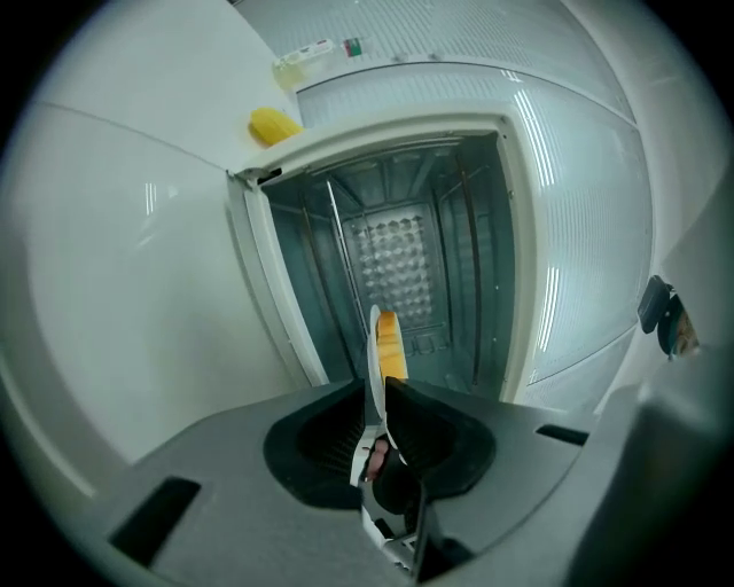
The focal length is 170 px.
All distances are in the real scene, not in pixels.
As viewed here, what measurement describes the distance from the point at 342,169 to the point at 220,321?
162 mm

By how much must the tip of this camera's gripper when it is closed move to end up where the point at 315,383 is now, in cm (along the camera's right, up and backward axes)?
(-7.2, -4.8, -6.9)

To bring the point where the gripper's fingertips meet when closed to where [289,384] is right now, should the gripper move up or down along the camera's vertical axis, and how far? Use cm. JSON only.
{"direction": "down", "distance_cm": 4.6}

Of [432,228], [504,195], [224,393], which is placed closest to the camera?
[224,393]

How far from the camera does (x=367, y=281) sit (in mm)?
377

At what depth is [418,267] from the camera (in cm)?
35.8

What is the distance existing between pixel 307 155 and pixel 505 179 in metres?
0.16

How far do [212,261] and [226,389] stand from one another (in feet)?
0.31

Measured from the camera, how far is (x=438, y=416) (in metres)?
0.06

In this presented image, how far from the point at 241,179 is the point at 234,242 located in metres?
0.06

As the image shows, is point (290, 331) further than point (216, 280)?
Yes

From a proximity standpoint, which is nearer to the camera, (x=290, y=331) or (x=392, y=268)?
(x=290, y=331)

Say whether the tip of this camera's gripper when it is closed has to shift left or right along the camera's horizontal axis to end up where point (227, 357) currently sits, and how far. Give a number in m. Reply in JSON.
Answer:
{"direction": "left", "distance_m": 0.116}

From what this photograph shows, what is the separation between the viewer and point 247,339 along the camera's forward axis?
0.13 m

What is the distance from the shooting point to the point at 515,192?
10.8 centimetres

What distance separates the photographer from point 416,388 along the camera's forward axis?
0.08 meters

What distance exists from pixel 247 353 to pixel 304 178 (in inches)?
6.40

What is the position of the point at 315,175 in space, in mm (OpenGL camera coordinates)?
(-52, 109, -137)

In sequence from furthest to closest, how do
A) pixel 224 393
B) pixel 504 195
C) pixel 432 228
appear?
1. pixel 432 228
2. pixel 504 195
3. pixel 224 393

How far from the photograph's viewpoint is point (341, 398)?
7.6 centimetres

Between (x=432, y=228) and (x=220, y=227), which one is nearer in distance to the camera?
(x=220, y=227)

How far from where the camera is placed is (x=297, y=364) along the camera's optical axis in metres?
0.17

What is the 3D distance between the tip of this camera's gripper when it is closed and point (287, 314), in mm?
104

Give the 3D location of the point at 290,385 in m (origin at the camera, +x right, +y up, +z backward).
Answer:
(-0.090, -0.101, -0.168)

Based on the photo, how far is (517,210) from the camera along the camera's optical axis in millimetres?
114

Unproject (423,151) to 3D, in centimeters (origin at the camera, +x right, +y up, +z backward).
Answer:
(4.4, 12.3, -12.1)

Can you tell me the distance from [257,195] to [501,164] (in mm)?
211
